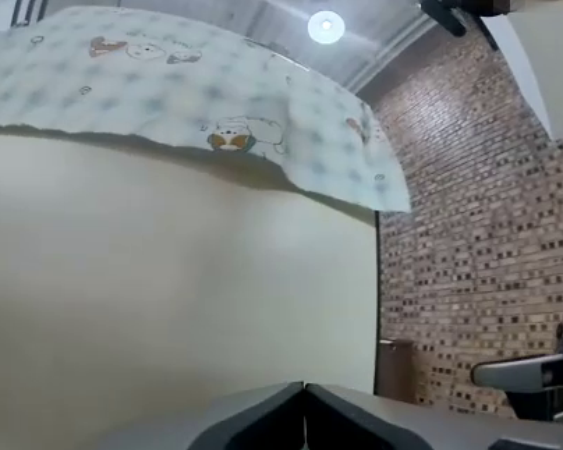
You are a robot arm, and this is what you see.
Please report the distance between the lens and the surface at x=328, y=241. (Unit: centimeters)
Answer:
35.1 cm.
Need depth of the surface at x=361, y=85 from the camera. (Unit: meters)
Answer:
3.672 m.
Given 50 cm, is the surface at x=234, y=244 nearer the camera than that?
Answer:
Yes.
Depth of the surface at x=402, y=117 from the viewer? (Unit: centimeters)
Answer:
252.3 cm.
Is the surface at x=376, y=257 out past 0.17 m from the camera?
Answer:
Yes.
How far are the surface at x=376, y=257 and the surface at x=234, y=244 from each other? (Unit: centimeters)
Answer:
27.4 cm.
